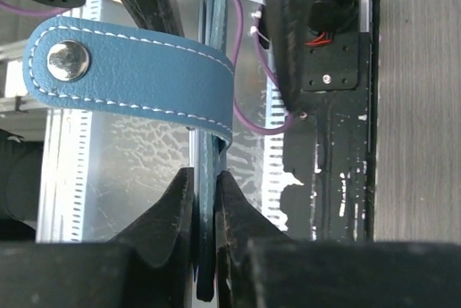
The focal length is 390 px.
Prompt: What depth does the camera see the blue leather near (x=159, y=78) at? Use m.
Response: 0.094 metres

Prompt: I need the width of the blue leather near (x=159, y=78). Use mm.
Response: 21 millimetres

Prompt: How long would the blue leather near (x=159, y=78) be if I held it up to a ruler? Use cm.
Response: 5.2 centimetres

